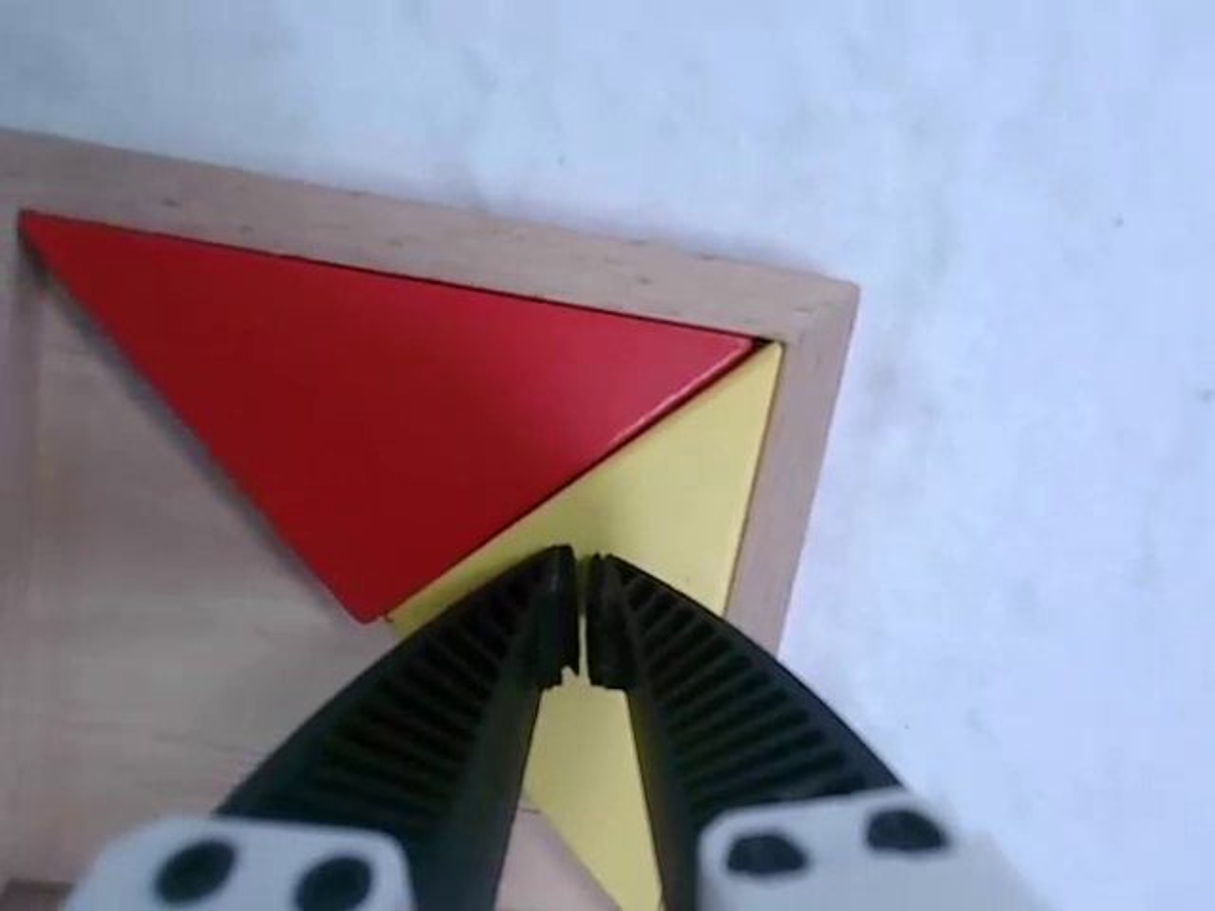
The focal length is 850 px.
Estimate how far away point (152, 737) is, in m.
0.130
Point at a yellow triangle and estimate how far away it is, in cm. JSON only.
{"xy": [659, 503], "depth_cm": 12.9}
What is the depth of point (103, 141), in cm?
11.3
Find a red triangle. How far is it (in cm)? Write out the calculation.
Pixel: (393, 416)
Edge pixels: (332, 591), (387, 275)
Span in pixels = √((387 − 332)² + (591 − 275)²) = 321 px
Physical span ≈ 4.6 cm
Depth = focal length × physical span / span in pixels = 850 × 4.6 / 321 = 12.2 cm
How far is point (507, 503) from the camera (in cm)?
12.5
